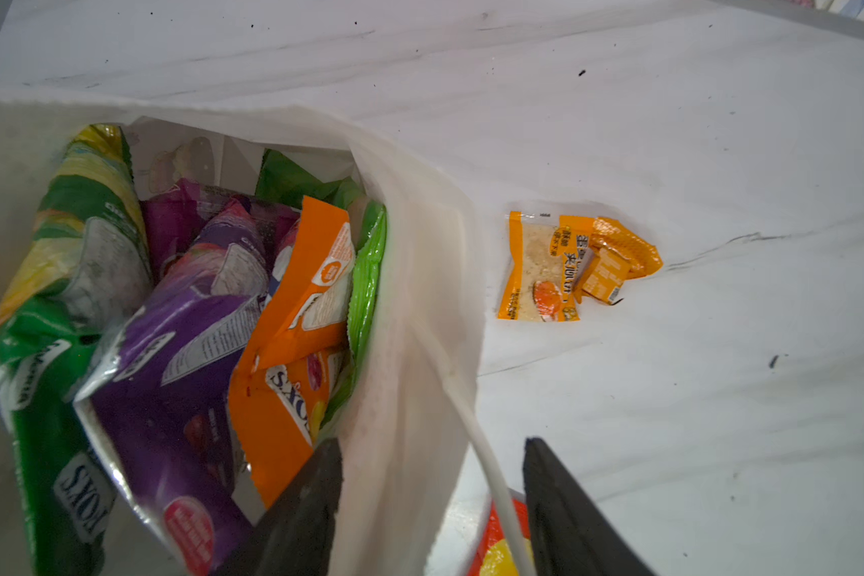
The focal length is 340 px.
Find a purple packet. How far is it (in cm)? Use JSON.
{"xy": [150, 402], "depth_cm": 12.4}
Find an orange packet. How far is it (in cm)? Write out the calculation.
Position in the image: (548, 238)
Edge pixels: (540, 320), (552, 215)
Size in the image = √((552 - 540)² + (320 - 215)²) = 106 px
True size ≈ 9.2 cm
Depth = focal length · true size / size in the image = 340 · 9.2 / 106 = 29.5 cm
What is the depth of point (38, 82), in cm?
36.5
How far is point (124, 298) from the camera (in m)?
0.135
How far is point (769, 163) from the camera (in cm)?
33.4
